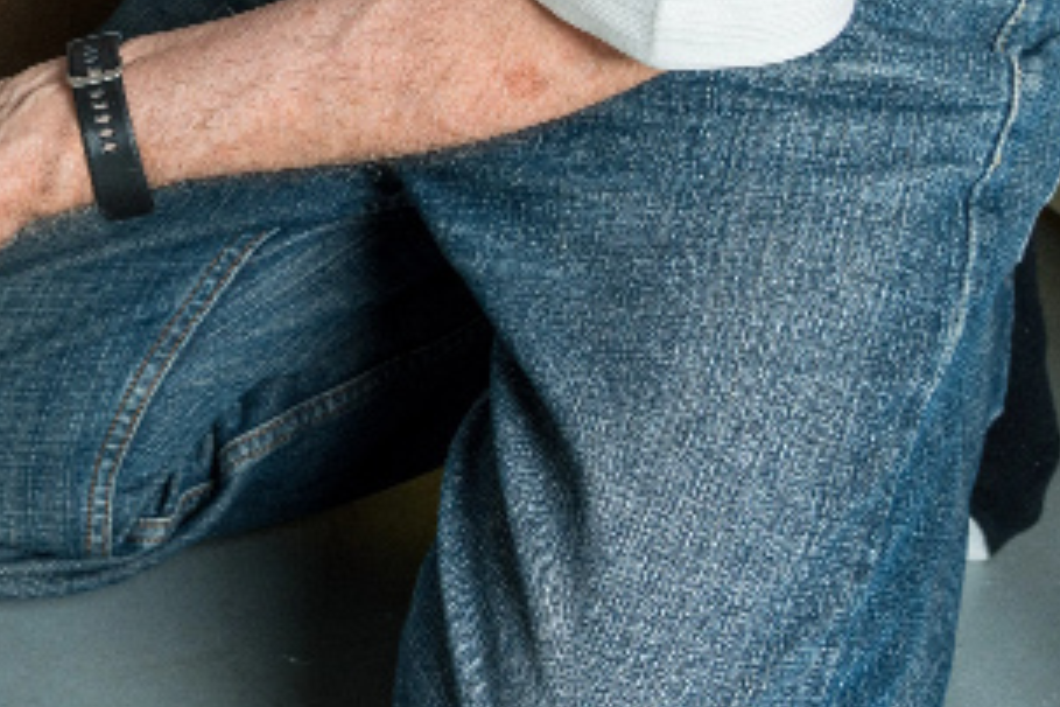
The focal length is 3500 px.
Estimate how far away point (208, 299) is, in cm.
164.8
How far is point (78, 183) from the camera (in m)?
1.393
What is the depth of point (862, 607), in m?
1.389
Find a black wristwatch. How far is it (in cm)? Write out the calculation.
Pixel: (106, 127)
Edge pixels: (85, 36), (127, 218)
Apparent span = sqrt((127 - 85)^2 + (218 - 36)^2) = 187 px
Actual span: about 7.4 cm
Distance from the camera = focal length * actual span / apparent span = 3500 * 7.4 / 187 = 138.5 cm
